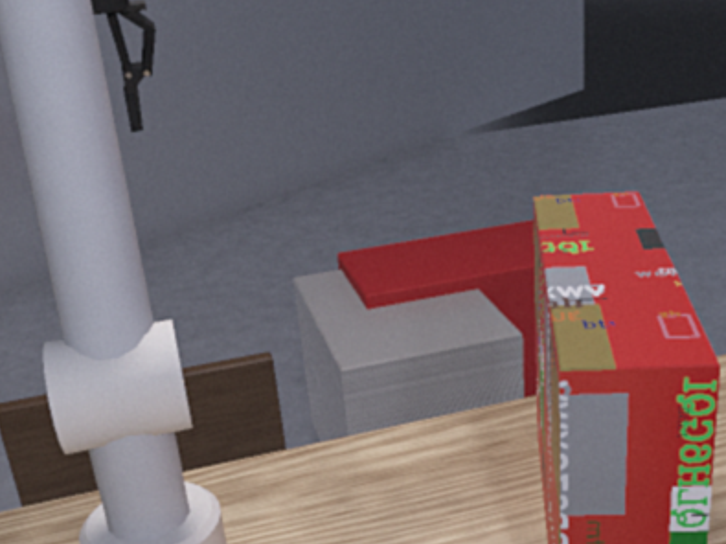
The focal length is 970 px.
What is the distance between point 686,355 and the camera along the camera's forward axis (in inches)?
14.53

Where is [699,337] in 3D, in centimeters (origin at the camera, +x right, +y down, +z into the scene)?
(13.5, 2.6, 38.2)

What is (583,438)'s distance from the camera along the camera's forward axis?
0.379 meters

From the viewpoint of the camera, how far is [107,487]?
1.635 ft

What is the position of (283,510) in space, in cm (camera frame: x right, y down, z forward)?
(-4.7, 14.3, 57.9)

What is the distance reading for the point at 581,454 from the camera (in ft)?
1.253

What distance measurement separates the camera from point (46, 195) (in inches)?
18.27

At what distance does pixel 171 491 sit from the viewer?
1.664ft

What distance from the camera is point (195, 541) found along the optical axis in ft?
1.661

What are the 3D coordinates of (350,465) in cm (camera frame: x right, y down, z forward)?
(-0.8, 12.4, 61.6)

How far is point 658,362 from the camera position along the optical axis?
0.366 metres

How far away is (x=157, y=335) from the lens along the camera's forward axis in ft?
1.587
